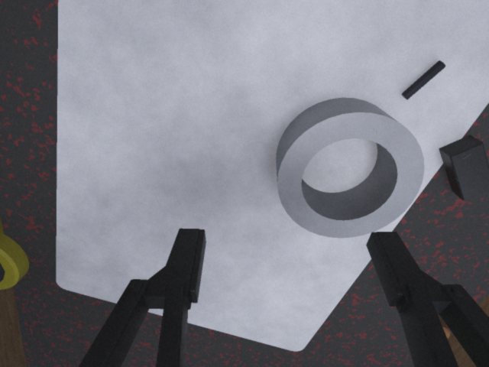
TCP to the block along tool axis = 11.4 centimeters
TCP lateral offset to the driver bit = right 12.2 centimeters
forward distance from the jaw tips along the approach axis to point 21,53 = 17.2 centimeters
measured depth of the roll of tape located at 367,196 = 26.8 centimeters
left/right shift for the roll of tape = right 9.2 centimeters
gripper tip distance to point 136,259 = 27.9 centimeters
the block lateral side vs the fingertips = right
